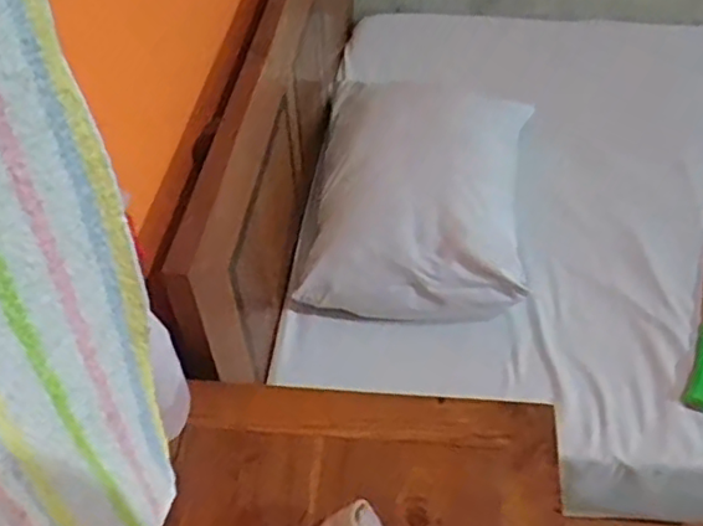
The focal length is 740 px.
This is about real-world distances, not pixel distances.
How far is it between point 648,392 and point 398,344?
0.38 meters

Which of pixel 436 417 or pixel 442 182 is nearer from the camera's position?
pixel 436 417

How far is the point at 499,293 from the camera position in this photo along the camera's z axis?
42.31 inches

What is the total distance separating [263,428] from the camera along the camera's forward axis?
75.6 cm

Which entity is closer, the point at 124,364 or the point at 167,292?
the point at 124,364

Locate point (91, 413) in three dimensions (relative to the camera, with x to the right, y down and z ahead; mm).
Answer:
(-148, 86, 420)

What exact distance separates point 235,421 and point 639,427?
59.6 cm

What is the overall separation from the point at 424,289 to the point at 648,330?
361 millimetres

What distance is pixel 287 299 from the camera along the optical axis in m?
1.17

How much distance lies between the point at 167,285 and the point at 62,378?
37.6 centimetres

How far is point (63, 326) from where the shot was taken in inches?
14.88

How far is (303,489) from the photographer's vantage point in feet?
2.35

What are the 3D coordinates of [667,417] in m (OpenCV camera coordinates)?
(0.457, 0.223, 1.044)

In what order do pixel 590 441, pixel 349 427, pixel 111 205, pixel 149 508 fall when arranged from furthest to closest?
pixel 590 441, pixel 349 427, pixel 149 508, pixel 111 205

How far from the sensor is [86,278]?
39.2cm

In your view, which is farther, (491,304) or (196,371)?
(491,304)

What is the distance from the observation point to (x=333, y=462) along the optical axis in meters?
0.73

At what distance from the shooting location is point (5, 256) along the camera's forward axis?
322mm

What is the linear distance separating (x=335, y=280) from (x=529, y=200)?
1.395ft

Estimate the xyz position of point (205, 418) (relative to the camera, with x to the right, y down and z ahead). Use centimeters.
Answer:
(-15.1, 16.2, 76.3)

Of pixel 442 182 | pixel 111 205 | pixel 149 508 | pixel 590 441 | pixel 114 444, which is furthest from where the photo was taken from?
pixel 442 182

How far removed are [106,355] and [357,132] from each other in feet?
3.10

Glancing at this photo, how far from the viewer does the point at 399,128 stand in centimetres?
128.3
